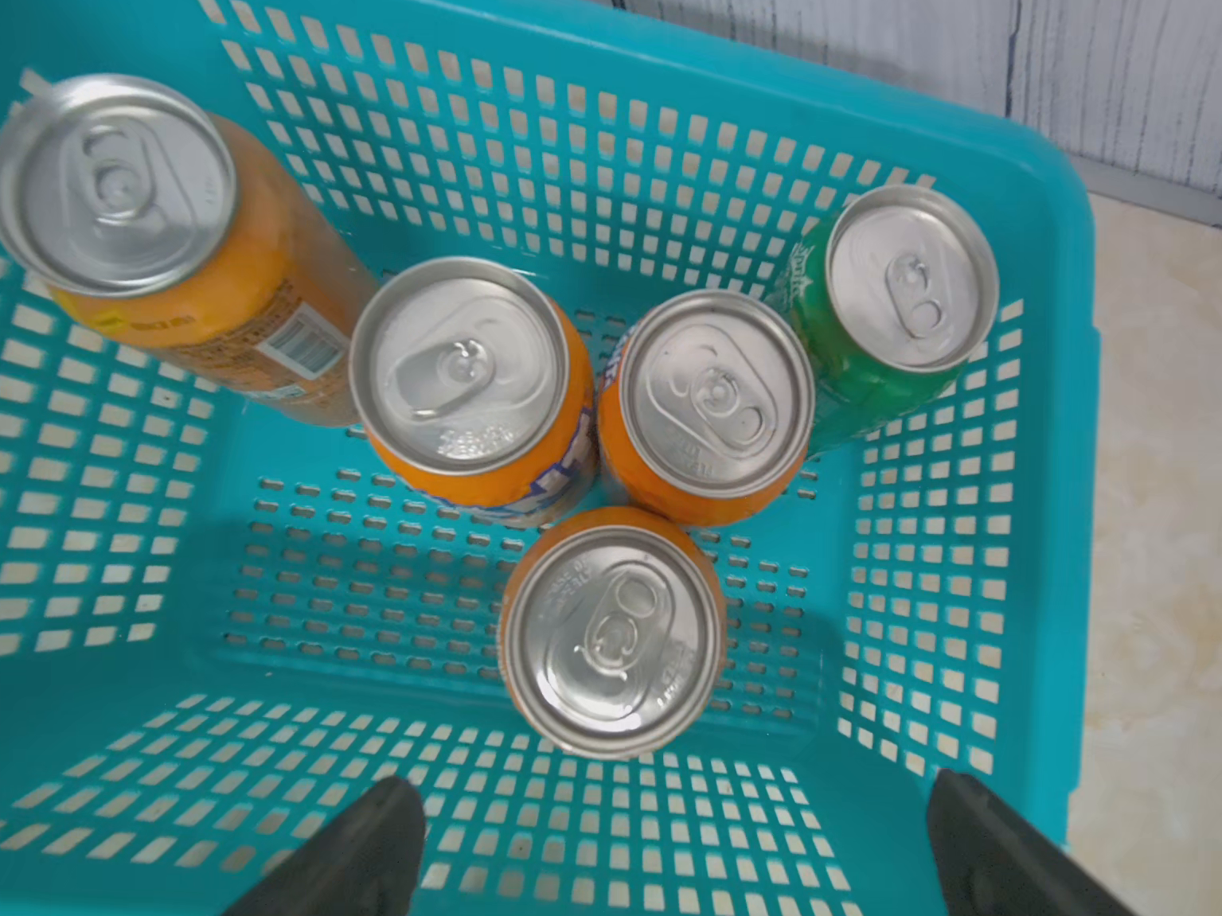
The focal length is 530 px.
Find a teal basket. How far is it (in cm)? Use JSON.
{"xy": [213, 617], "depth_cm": 22.6}
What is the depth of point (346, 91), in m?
0.188
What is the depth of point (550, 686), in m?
0.135
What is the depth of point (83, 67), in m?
0.161
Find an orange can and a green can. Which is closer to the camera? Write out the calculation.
Orange can: pixel (181, 245), depth ≈ 13.1 cm
Green can: pixel (888, 292), depth ≈ 16.0 cm
Depths: 13.1 < 16.0
Closer: orange can
